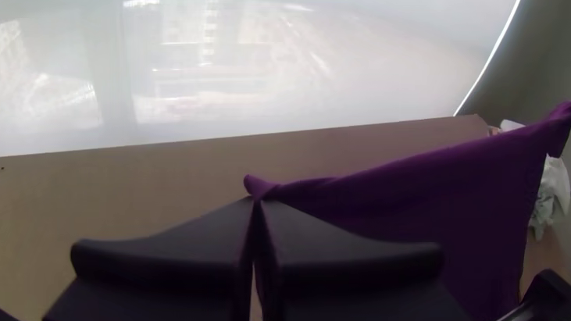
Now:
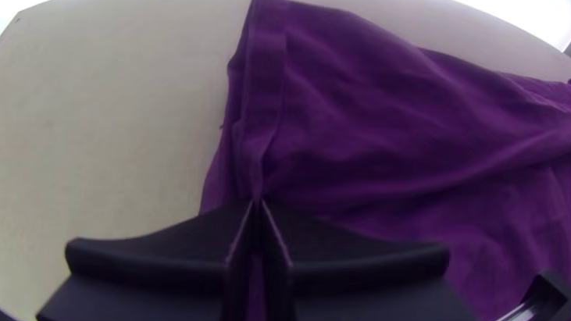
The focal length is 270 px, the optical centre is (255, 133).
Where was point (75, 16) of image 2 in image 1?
[60, 187]
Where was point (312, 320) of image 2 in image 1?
on the gripper
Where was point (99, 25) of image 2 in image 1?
[83, 201]
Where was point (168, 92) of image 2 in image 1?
hidden
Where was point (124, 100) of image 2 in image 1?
hidden
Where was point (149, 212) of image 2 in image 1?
hidden
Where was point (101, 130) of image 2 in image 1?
hidden
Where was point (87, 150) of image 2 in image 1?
hidden
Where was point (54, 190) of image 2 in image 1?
hidden
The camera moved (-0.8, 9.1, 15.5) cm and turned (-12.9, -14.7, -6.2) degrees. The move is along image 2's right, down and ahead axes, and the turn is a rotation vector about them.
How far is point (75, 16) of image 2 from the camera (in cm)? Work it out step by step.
Same point in image 1: (60, 187)
Lens distortion: too large to triangulate
Depth by eye ≈ 20.7 cm
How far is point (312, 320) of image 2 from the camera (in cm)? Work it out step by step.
Same point in image 1: it moves with the camera, so can't triangulate
Depth by eye ≈ 3.3 cm
